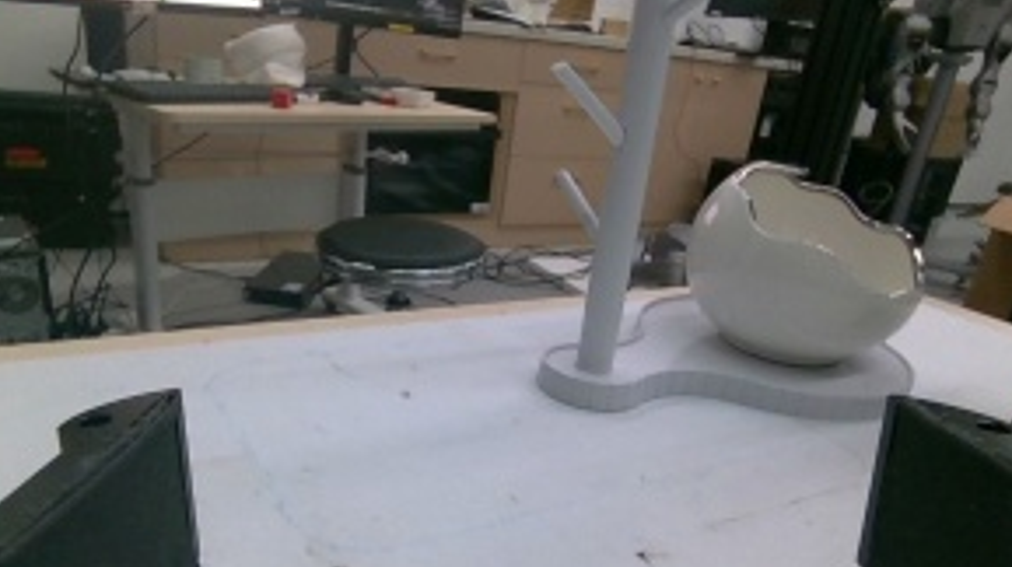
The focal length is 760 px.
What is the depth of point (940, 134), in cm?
354.0
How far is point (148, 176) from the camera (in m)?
1.731
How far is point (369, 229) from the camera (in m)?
1.485
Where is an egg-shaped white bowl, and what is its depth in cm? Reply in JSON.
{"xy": [803, 274], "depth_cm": 40.8}
